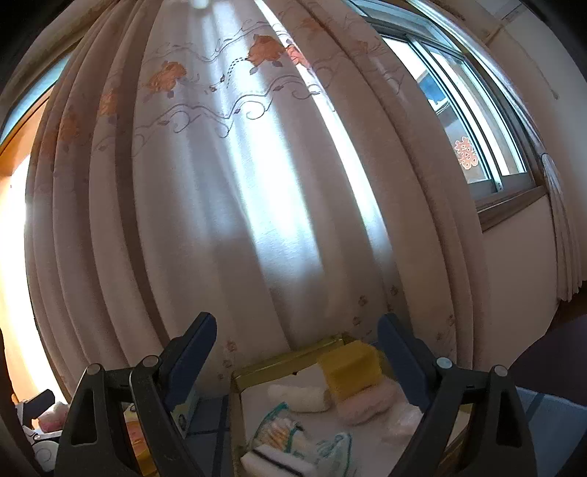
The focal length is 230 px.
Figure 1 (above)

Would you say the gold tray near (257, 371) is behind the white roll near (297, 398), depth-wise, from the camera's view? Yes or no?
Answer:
Yes
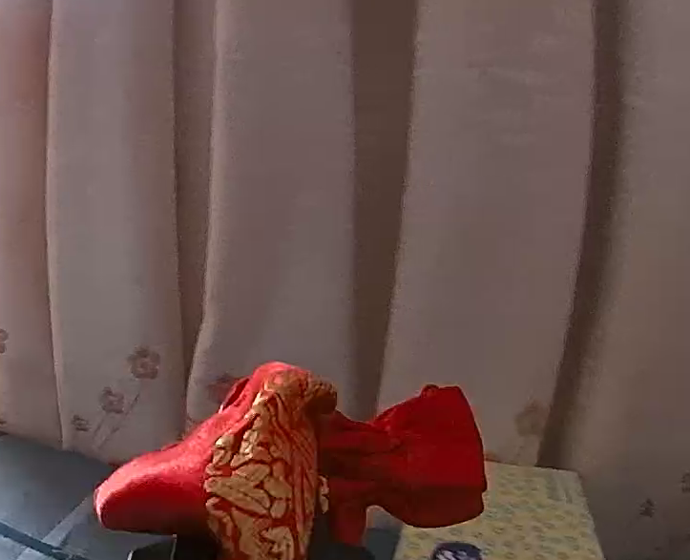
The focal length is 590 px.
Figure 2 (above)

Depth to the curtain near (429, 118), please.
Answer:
Approx. 26.7 centimetres
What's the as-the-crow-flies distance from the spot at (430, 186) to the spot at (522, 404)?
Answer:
Approx. 12.0 centimetres
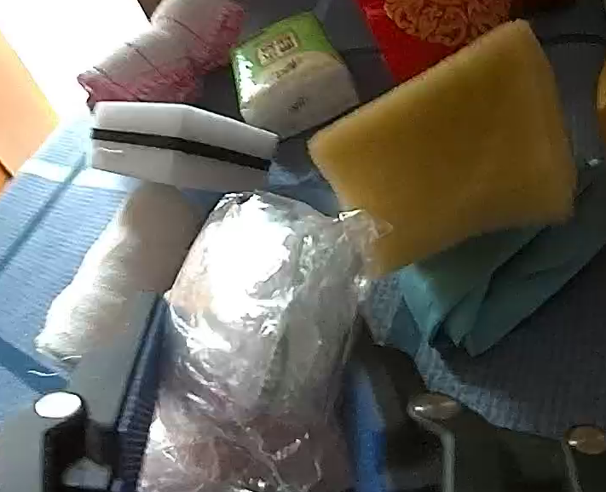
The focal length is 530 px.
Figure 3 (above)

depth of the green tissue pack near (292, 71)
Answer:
Approx. 21.8 centimetres
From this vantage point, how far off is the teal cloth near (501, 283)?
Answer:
Approx. 14.1 centimetres
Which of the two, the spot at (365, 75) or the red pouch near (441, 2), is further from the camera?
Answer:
The spot at (365, 75)
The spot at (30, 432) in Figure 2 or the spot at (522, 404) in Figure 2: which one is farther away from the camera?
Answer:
The spot at (30, 432) in Figure 2
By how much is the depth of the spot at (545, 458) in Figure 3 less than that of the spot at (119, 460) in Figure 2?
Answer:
26.0 centimetres
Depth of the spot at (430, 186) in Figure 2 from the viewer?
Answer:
Approx. 27.5 centimetres
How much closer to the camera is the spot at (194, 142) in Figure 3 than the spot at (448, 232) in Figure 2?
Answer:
10.5 centimetres
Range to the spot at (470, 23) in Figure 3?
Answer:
Approx. 20.2 centimetres
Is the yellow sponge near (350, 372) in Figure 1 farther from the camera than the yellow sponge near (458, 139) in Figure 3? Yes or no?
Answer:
Yes
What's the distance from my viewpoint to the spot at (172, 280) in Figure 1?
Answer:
Approx. 32.1 centimetres
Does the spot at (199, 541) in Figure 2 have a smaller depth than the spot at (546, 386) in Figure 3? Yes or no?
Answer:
Yes
